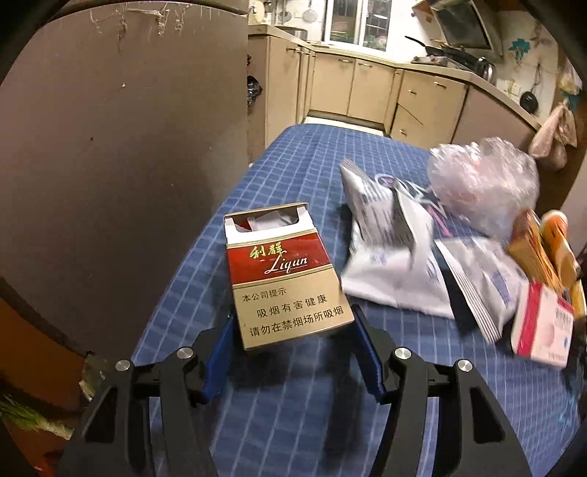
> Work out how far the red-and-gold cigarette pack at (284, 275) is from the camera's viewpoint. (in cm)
11.4
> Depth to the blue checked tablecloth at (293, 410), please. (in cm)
9.2
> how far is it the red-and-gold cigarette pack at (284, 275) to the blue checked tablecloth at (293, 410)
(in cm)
7.1
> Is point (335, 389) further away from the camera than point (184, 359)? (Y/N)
Y
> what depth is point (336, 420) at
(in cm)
8.9
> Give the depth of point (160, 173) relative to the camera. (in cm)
26.8
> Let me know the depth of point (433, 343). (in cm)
11.6
